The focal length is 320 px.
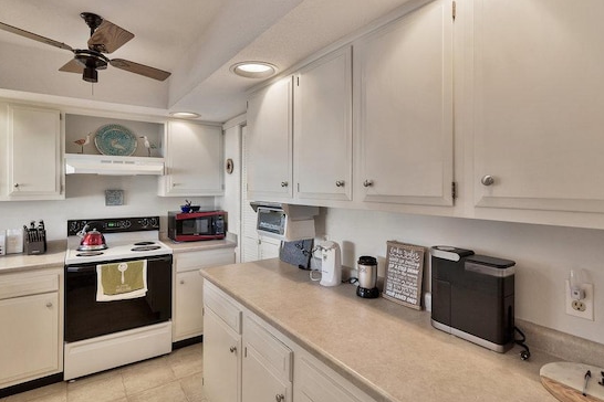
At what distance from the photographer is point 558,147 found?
0.90m

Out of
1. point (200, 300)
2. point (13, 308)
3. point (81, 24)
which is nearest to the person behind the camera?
point (81, 24)

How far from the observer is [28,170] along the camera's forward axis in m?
2.56

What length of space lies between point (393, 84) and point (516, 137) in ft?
1.72

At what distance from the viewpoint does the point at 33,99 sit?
2509 mm

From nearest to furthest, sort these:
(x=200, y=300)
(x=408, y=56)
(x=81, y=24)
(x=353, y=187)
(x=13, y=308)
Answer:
(x=408, y=56) → (x=353, y=187) → (x=81, y=24) → (x=13, y=308) → (x=200, y=300)

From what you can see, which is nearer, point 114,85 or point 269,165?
point 269,165

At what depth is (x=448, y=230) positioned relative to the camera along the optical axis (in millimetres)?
1492

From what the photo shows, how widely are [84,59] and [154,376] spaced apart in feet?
7.96

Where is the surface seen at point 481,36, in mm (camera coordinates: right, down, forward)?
(583, -536, 1042)

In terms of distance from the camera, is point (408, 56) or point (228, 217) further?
point (228, 217)

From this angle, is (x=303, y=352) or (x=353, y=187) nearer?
(x=303, y=352)

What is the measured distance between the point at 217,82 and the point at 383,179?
4.56ft

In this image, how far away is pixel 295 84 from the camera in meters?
1.86

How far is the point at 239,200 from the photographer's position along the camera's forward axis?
3.29 m

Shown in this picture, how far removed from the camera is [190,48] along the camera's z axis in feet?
7.57

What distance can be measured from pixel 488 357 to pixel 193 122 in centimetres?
317

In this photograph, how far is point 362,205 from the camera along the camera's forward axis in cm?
150

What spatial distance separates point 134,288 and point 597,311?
290 centimetres

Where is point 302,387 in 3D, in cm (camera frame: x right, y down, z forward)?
(0, 74, 130)

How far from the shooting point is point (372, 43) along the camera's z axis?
1.40 meters

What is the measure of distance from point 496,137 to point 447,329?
78 centimetres

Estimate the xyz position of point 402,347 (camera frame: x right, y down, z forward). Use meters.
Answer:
(0.37, 0.54, 1.21)
